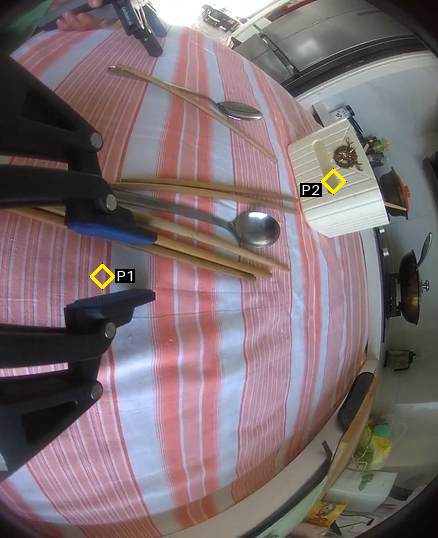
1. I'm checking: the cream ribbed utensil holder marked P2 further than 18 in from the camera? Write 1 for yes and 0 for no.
0
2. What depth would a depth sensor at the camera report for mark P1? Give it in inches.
around 4 in
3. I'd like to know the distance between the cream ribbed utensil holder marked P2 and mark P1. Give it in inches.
around 12 in
